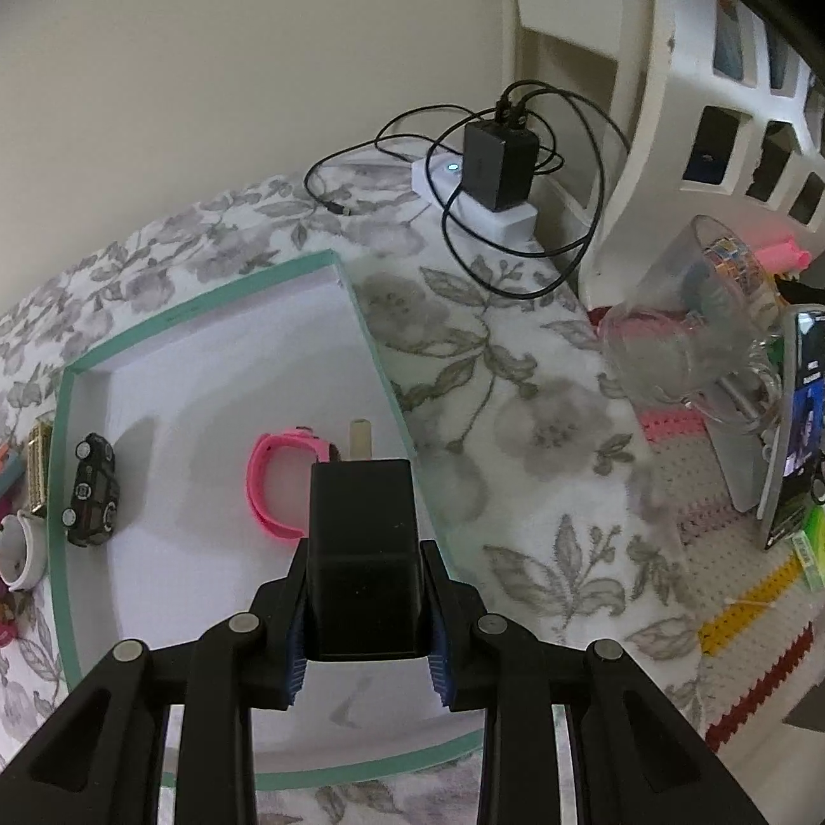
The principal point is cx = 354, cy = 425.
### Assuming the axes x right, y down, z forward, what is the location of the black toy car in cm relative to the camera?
(-16.7, 2.8, 19.9)

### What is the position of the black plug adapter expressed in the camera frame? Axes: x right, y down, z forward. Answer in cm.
(0.0, 2.6, 9.2)

